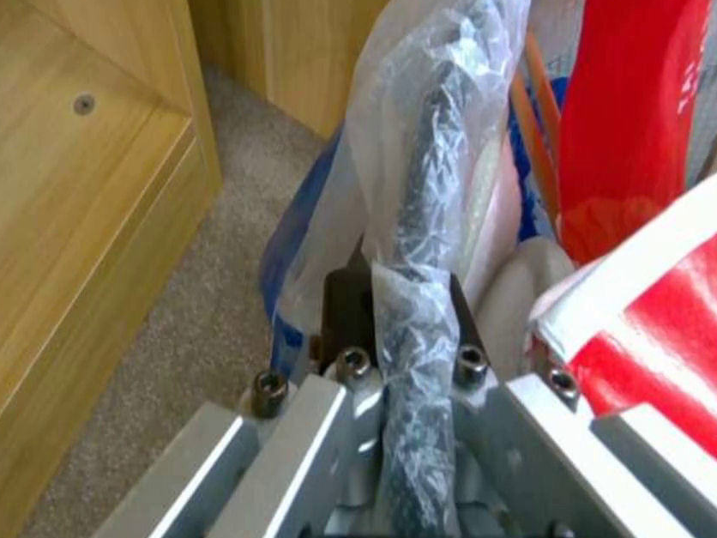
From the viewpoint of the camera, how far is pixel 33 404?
9.95 inches

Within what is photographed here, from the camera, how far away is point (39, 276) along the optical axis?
25.3 cm

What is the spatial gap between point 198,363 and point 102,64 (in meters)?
0.190

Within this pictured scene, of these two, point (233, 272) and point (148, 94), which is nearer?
point (148, 94)

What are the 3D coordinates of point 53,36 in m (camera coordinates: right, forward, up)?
(-0.235, 0.311, 0.134)

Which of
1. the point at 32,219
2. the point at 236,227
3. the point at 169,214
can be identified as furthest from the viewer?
the point at 236,227

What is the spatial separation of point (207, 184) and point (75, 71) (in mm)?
115

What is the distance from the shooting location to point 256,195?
0.401 metres

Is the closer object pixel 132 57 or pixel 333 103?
pixel 132 57

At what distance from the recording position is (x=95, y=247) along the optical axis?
0.266 meters

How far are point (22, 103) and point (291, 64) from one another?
20.8cm

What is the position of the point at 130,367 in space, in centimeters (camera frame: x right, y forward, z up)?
(-18.7, 33.6, -6.1)

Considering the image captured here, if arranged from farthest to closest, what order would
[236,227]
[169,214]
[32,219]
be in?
[236,227], [169,214], [32,219]

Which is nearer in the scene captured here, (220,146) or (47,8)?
(47,8)

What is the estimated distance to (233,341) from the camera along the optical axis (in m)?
0.359

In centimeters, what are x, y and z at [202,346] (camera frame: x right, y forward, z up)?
(-13.3, 35.2, -4.9)

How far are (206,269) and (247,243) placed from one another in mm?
41

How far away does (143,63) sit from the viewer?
29.1 centimetres

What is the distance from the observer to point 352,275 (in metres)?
0.126

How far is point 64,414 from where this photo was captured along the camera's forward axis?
28.7 cm

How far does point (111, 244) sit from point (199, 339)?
105 mm

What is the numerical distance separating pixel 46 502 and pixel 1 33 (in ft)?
0.872

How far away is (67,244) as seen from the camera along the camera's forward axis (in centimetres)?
26.3
